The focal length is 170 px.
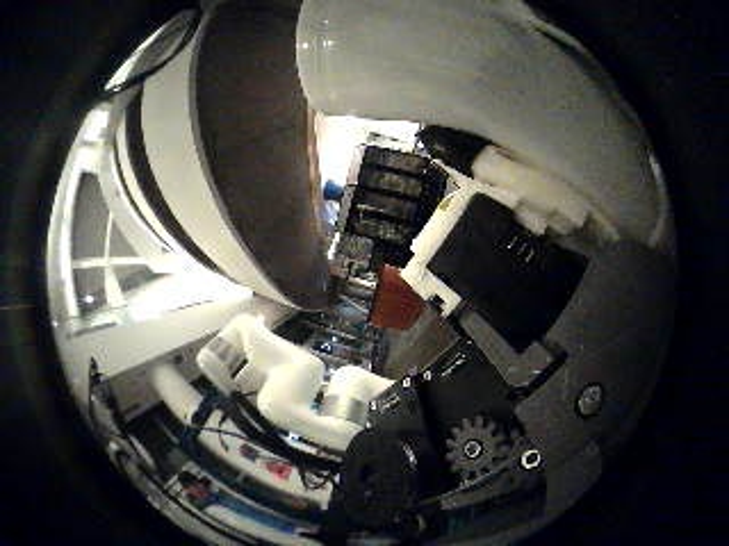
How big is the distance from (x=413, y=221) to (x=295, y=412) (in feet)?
11.548

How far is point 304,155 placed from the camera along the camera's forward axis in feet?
6.941

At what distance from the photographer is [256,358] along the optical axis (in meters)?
0.282

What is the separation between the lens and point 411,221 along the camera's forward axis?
3.359 metres

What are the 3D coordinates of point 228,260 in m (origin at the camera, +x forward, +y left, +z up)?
(2.198, 1.998, 0.123)

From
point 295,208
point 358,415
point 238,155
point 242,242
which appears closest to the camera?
point 358,415

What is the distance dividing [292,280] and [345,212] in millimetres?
1650

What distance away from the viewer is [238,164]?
1224 mm

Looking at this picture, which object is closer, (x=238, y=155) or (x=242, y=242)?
(x=238, y=155)

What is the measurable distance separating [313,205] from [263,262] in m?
1.379

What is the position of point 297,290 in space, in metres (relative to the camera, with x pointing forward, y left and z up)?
(3.511, 1.374, -0.450)

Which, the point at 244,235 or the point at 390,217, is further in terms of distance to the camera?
the point at 390,217

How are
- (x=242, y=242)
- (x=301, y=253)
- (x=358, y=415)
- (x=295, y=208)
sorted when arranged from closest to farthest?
1. (x=358, y=415)
2. (x=242, y=242)
3. (x=295, y=208)
4. (x=301, y=253)

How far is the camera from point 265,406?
8.28 inches

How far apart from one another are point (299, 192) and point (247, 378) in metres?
2.611

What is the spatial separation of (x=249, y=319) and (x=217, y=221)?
1656mm

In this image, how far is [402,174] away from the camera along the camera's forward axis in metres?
3.078

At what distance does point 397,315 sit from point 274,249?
2.197 metres

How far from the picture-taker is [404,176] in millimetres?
3070

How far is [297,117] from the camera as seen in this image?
1618 mm

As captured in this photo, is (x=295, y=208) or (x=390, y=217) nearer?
(x=295, y=208)

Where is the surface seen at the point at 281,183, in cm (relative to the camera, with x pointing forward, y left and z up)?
(194.0, 102.9, 108.5)

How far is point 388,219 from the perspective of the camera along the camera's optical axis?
11.266 feet
